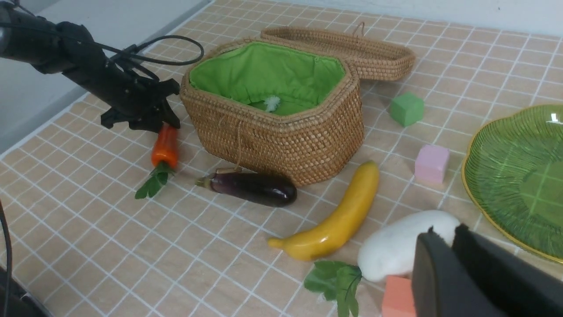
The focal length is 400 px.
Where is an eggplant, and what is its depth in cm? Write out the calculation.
Pixel: (266, 189)
Endpoints: (244, 199), (249, 172)
Size in the image = √((249 − 244)² + (199 − 172)²) = 27 px
Actual size ≈ 3.9 cm
Distance from the camera = focal length × actual size / size in the image = 400 × 3.9 / 27 = 57.8 cm
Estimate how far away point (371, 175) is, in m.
0.534
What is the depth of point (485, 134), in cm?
53.1
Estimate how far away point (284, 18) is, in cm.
98.1
